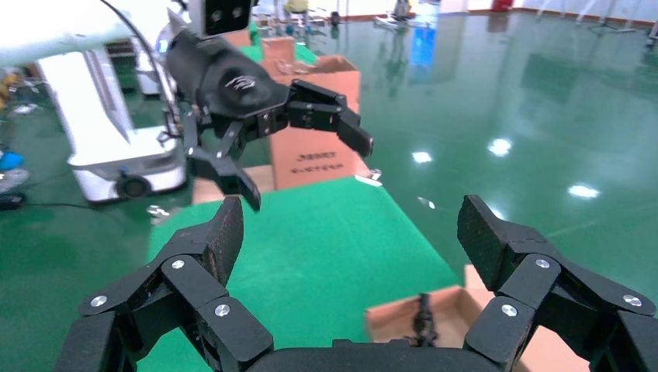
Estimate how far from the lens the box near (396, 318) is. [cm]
57 centimetres from the camera.
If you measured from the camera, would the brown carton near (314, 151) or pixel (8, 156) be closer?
The brown carton near (314, 151) is nearer the lens.
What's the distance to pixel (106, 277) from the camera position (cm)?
The camera is 145 centimetres from pixel (106, 277).
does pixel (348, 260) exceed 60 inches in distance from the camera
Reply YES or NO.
NO.
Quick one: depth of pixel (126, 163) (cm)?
Roughly 177 centimetres.
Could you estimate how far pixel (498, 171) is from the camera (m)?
2.05 metres or so.
